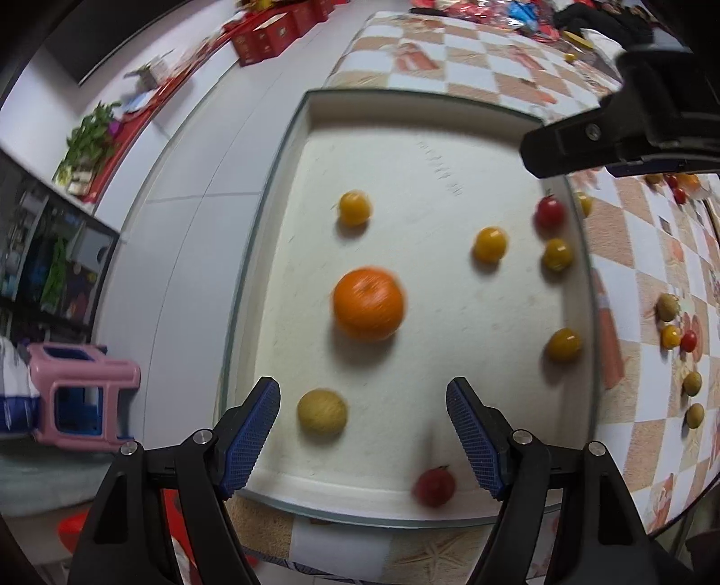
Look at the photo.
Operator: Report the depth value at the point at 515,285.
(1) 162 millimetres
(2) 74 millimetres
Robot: (1)
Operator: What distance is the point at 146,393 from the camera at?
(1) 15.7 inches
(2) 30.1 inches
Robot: (2)
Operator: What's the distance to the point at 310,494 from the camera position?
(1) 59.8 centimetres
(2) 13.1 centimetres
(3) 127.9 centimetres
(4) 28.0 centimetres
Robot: (2)
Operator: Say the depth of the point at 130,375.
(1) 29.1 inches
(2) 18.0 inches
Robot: (1)
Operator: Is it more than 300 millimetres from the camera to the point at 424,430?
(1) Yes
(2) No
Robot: (2)
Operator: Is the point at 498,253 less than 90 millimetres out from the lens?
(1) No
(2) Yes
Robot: (1)
